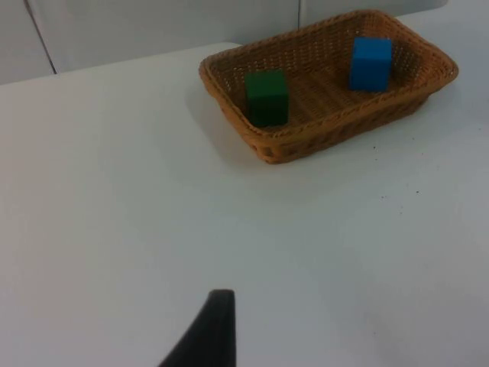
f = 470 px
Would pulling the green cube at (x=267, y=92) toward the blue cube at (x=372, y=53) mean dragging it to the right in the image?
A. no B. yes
B
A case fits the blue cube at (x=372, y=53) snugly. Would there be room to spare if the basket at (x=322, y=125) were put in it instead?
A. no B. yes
A
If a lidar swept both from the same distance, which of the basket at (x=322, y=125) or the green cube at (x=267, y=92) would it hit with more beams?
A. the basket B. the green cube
A
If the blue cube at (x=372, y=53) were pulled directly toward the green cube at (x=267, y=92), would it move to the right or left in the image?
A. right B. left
B
